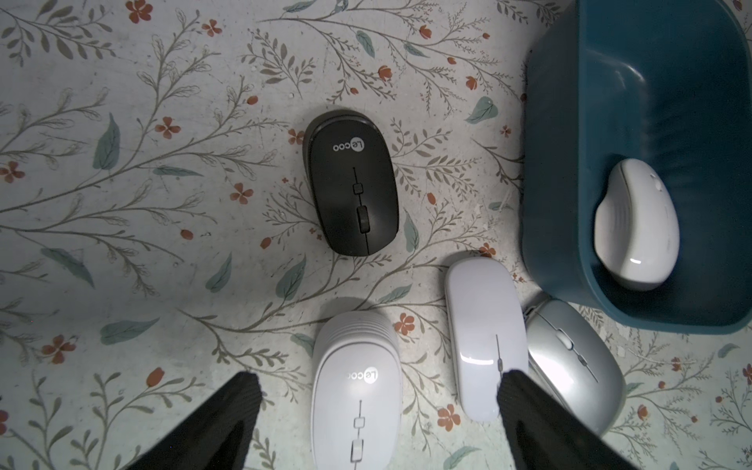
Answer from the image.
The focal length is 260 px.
Operator: Any idea how wide the black mouse at 346,152 is? Roughly is fine. Answer in a sentence.
Robot: To fit around the black mouse at 346,152, the fingers should spread 0.06 meters.
Operator: Compare the black mouse at 346,152 with the teal storage box: which one is closer to the camera? Answer in a sentence.
Robot: Of the black mouse at 346,152 and the teal storage box, the camera is closer to the black mouse.
Operator: I want to know how far the white mouse at 635,234 is from the camera. Roughly is fine. Answer in a sentence.
Robot: From where the picture was taken, the white mouse at 635,234 is about 0.21 meters away.
Operator: How long is the white mouse at 635,234 in reality? Roughly is fine. Answer in a sentence.
Robot: At full length, the white mouse at 635,234 measures close to 0.11 meters.
